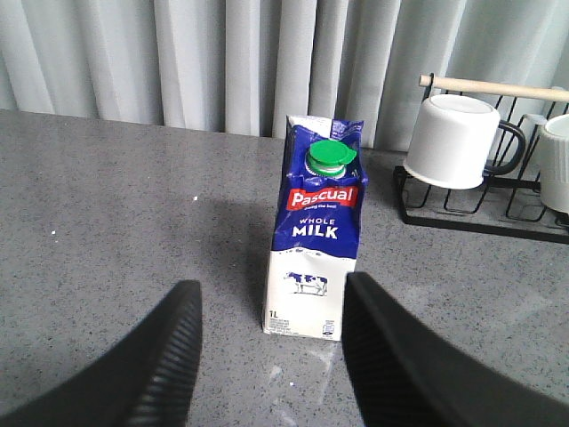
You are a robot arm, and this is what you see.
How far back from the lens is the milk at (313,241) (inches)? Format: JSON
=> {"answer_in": 14}
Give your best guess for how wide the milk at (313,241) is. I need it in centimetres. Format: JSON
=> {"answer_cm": 7}
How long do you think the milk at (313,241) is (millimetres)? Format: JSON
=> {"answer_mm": 205}
